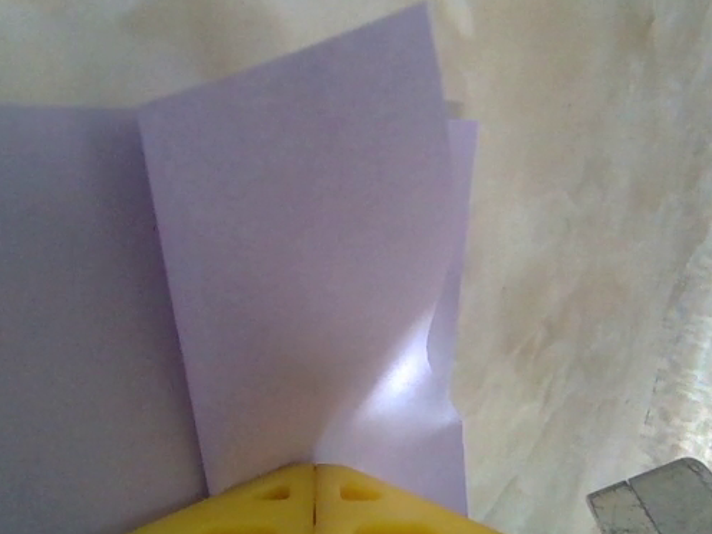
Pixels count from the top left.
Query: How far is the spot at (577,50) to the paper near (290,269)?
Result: Somewhere around 94 mm.
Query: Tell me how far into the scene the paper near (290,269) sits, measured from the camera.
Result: Depth: 78 mm.
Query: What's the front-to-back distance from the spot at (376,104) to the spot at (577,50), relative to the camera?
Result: Something like 50 mm.
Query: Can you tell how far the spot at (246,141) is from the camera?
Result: 69 mm.
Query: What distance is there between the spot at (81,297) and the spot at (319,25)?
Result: 48 mm or so.
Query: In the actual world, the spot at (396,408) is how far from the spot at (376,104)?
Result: Approximately 54 mm.
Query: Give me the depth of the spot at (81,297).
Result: Depth: 60 mm.
